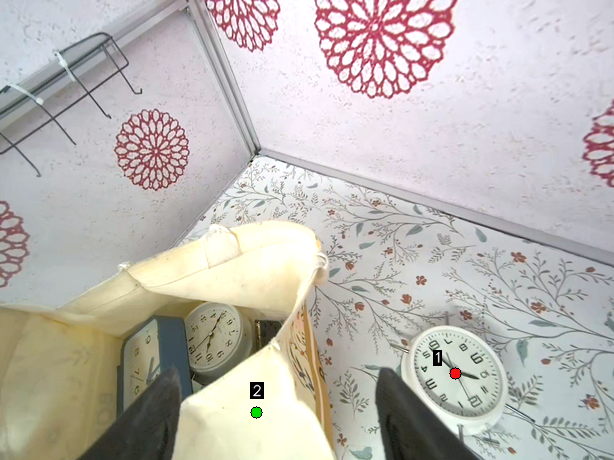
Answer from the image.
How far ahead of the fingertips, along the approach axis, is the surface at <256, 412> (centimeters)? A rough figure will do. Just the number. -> 6
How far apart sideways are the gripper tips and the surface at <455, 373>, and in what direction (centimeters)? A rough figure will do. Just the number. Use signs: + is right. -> 21
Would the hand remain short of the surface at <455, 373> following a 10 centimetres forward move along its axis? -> Yes.
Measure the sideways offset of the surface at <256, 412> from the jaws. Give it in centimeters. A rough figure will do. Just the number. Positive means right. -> -2
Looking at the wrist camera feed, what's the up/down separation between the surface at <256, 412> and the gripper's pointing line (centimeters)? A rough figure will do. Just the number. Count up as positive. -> -11
